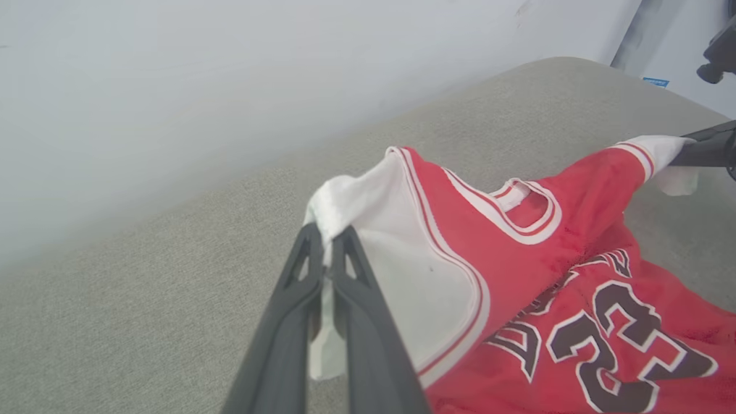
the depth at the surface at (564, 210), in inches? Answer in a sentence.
From the lens, the surface at (564, 210) is about 12.0 in away.
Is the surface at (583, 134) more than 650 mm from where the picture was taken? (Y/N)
N
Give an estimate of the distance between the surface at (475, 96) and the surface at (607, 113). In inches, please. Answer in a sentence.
Taking depth into account, the surface at (475, 96) and the surface at (607, 113) are 6.9 in apart.
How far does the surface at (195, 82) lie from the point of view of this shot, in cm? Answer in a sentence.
The surface at (195, 82) sits 47.1 cm from the camera.
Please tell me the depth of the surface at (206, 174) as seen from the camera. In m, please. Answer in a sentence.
Measured from the camera, the surface at (206, 174) is 0.567 m away.
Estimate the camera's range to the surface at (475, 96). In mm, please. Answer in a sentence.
The surface at (475, 96) sits 549 mm from the camera.
